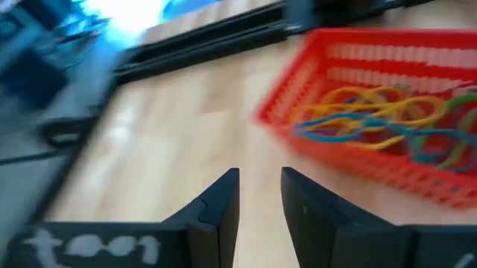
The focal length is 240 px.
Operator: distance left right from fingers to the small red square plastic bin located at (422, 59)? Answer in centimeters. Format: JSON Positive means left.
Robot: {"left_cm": -12.7}
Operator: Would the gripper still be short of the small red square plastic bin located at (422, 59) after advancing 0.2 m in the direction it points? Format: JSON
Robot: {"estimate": false}
